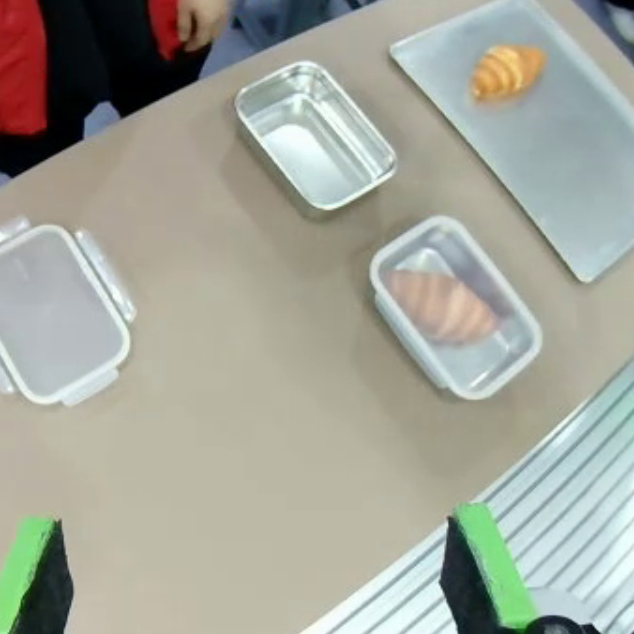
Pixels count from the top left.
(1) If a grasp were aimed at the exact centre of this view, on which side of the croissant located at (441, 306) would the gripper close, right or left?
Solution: left
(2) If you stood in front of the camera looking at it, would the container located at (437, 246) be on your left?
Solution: yes
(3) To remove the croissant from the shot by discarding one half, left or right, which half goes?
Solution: right
